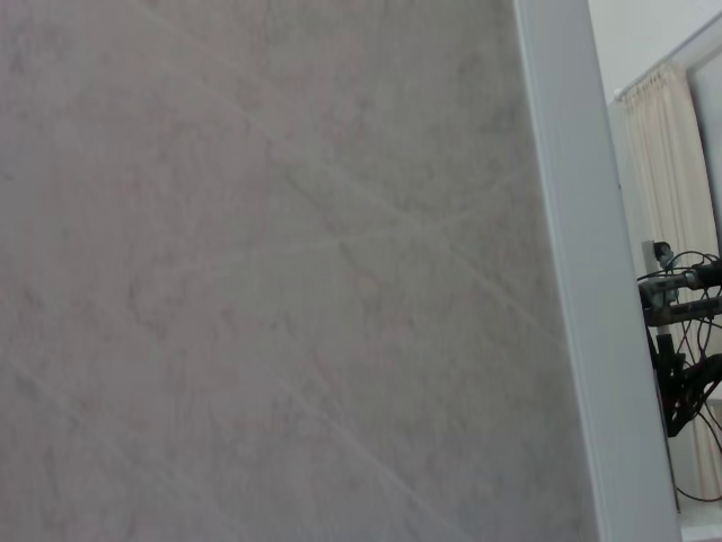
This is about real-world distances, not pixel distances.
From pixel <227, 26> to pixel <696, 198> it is 2273 mm.
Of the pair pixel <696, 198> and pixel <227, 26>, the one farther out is pixel <696, 198>.
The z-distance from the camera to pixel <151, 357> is 468 mm.
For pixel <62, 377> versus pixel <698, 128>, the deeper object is pixel <698, 128>.
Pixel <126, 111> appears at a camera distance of 499 mm.
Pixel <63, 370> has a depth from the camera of 463 mm.
